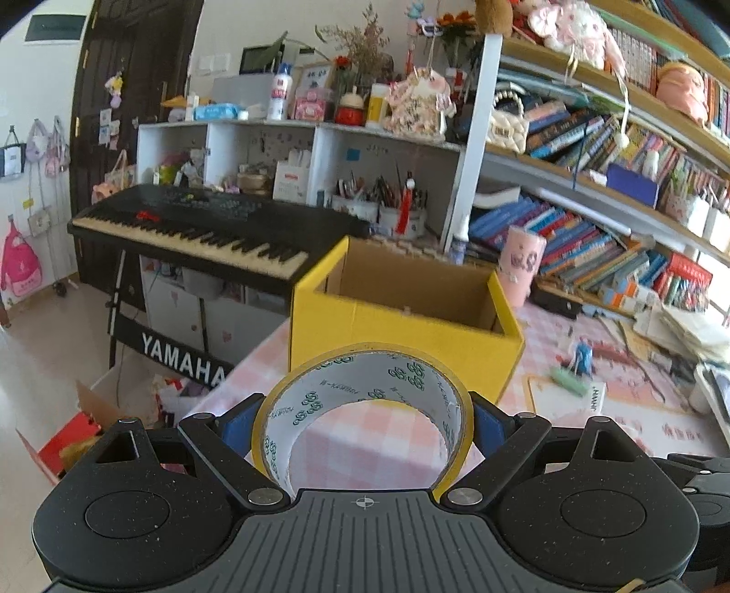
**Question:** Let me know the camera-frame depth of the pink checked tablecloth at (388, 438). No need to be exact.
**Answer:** 34 cm

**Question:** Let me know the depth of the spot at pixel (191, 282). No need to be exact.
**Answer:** 114 cm

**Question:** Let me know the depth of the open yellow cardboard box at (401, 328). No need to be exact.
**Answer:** 33 cm

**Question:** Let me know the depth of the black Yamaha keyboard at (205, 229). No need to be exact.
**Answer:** 76 cm

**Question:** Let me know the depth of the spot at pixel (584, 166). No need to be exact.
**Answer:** 69 cm

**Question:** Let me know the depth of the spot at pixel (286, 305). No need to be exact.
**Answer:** 113 cm

